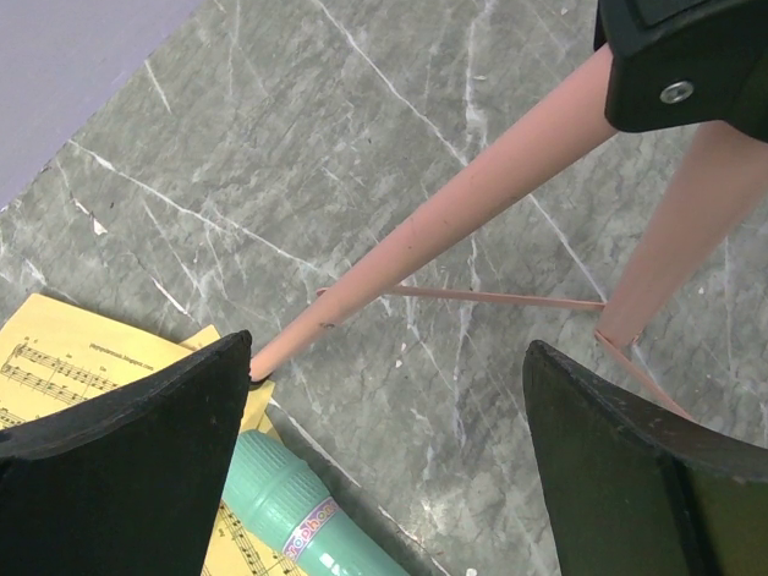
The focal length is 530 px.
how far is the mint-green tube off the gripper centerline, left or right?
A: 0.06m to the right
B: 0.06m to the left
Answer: B: 0.06m to the left
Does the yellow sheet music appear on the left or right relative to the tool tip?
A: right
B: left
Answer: B: left
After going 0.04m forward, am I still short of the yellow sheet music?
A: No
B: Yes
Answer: B: Yes
